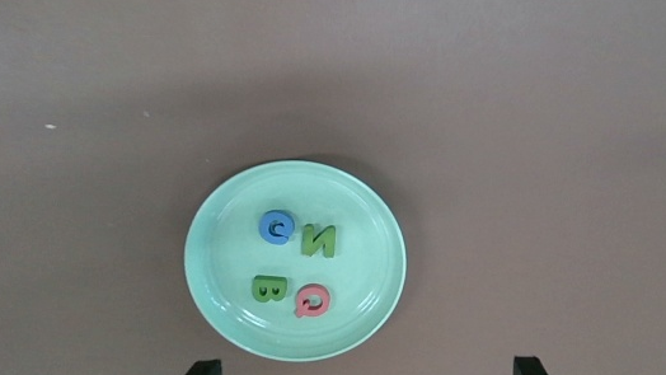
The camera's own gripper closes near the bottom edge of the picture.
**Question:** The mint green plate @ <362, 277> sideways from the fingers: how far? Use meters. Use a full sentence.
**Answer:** I need to move sideways to line up with the mint green plate @ <362, 277>, and the move is 0.023 meters to the left.

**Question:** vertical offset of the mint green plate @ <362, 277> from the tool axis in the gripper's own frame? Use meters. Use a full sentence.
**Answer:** In the gripper's own frame, the vertical correction needed to align with the mint green plate @ <362, 277> is 0.063 meters down.

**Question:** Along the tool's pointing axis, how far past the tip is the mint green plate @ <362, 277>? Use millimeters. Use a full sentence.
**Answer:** Along where the gripper points, the separation between its tips and the mint green plate @ <362, 277> is 308 millimeters.

